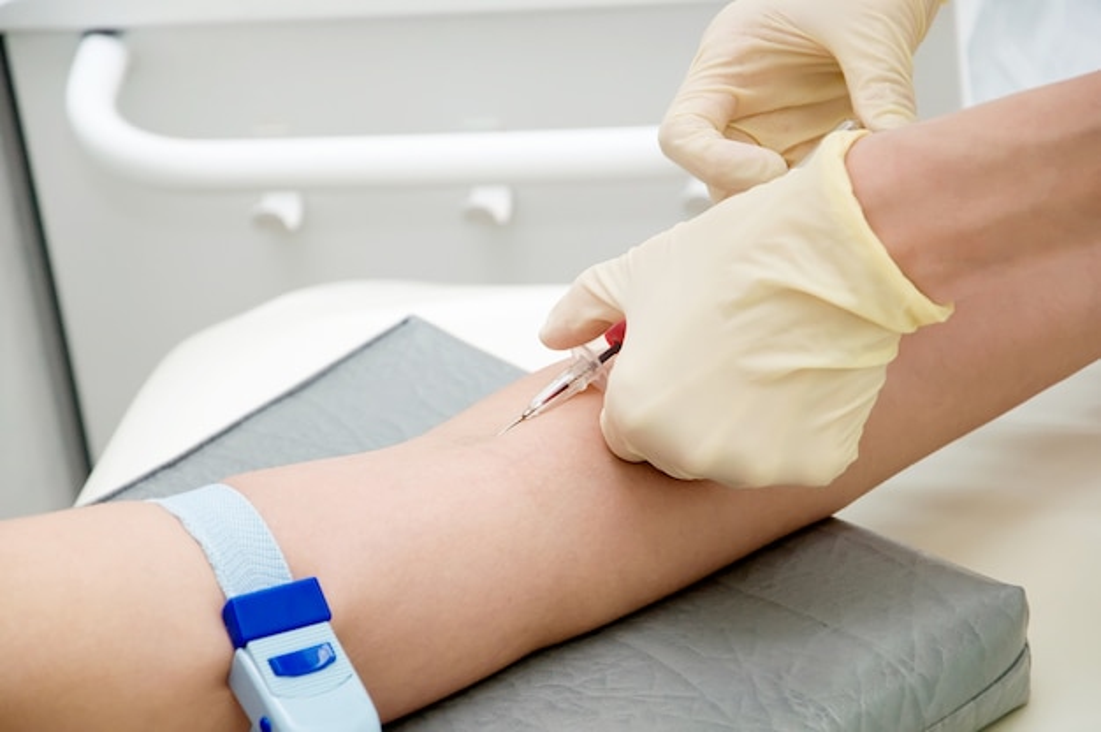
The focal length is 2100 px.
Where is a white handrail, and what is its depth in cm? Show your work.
Pixel: (335, 150)
Opposite edges: (76, 129), (678, 171)
Apparent span = sqrt((678 - 76)^2 + (171 - 129)^2) = 603 px
Real span ≈ 33.5 cm
Depth = focal length * real span / apparent span = 2100 * 33.5 / 603 = 116.7 cm
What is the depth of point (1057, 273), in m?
0.863
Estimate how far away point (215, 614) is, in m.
0.699
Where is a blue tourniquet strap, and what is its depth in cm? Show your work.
Pixel: (231, 539)
Opposite edges: (187, 493), (275, 585)
Apparent span = sqrt((275 - 187)^2 + (585 - 493)^2) = 127 px
Real span ≈ 4.3 cm
Depth = focal length * real span / apparent span = 2100 * 4.3 / 127 = 71.1 cm
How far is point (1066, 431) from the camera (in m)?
0.912
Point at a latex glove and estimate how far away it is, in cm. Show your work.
Pixel: (751, 331)
Opposite edges: (604, 430), (882, 247)
Apparent span = sqrt((882 - 604)^2 + (430 - 247)^2) = 333 px
Real span ≈ 11.8 cm
Depth = focal length * real span / apparent span = 2100 * 11.8 / 333 = 74.4 cm
